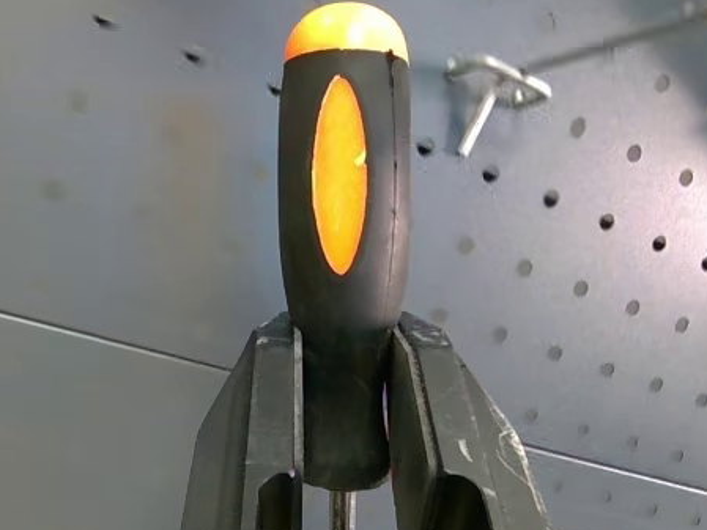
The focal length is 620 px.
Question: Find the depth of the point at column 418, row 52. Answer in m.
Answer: The camera is 0.193 m from the point at column 418, row 52.

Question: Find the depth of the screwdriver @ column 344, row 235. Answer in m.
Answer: The camera is 0.111 m from the screwdriver @ column 344, row 235.

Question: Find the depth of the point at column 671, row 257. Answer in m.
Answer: The camera is 0.239 m from the point at column 671, row 257.

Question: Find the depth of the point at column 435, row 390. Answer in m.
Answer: The camera is 0.097 m from the point at column 435, row 390.

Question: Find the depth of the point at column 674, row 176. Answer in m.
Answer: The camera is 0.234 m from the point at column 674, row 176.

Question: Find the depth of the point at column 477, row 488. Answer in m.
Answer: The camera is 0.078 m from the point at column 477, row 488.

